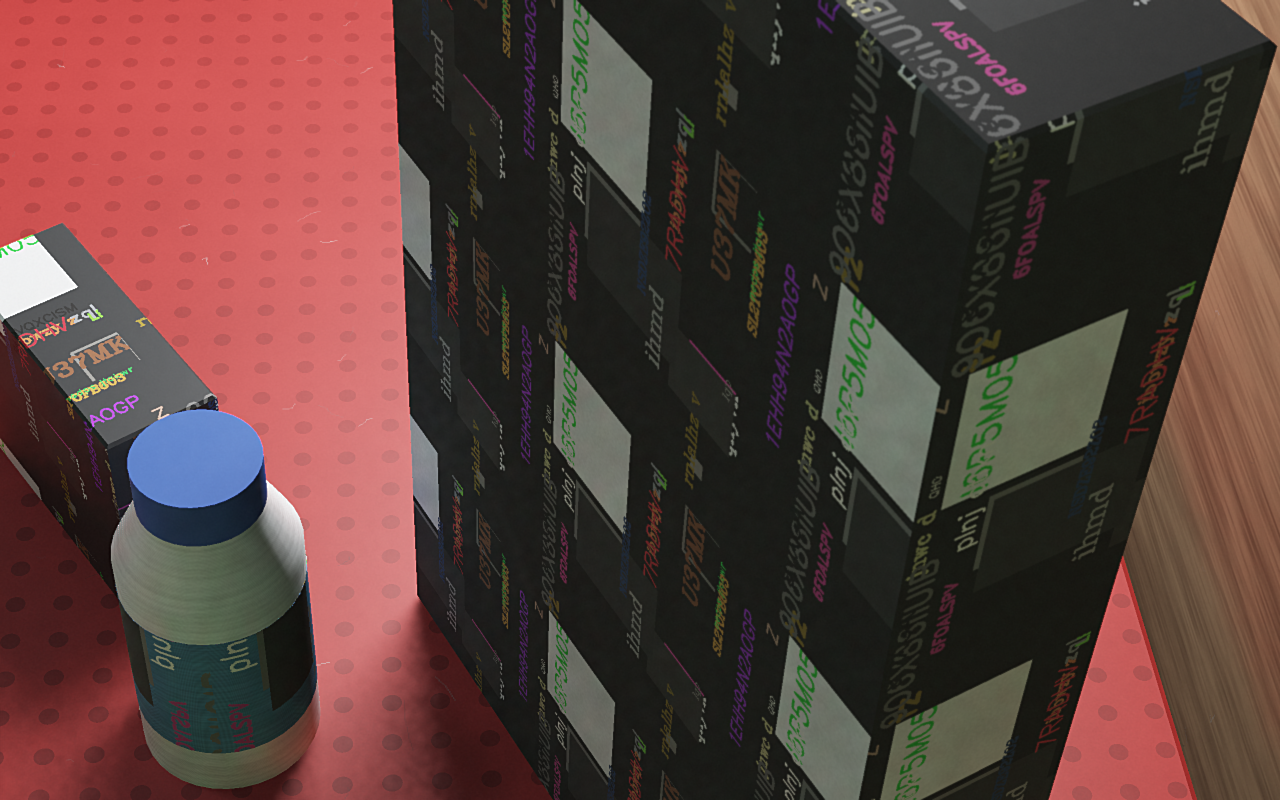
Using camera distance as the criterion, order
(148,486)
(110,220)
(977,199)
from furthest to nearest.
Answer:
1. (110,220)
2. (148,486)
3. (977,199)

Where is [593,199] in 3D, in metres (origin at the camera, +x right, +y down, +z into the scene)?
(-0.008, -0.036, 0.407)

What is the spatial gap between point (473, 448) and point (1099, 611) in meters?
0.170

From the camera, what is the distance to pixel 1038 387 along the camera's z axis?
0.337 meters

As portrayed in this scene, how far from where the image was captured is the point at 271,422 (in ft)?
2.108

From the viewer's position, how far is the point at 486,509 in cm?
52.3

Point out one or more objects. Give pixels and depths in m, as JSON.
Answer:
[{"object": "bottle", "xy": [215, 604], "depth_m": 0.506}]

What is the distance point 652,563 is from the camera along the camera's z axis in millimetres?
443

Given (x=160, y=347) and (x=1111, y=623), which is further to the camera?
(x=1111, y=623)

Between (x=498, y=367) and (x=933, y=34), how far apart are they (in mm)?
193

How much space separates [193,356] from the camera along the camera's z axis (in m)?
0.660

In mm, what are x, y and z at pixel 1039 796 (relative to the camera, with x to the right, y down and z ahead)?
(78, 77, 438)

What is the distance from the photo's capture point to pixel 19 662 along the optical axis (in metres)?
0.579

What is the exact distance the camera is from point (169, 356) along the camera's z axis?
0.561 m

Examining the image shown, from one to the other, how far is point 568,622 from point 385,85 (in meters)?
0.305

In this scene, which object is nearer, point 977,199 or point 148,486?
point 977,199

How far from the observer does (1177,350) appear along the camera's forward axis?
352mm

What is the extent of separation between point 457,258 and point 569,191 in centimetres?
7.1
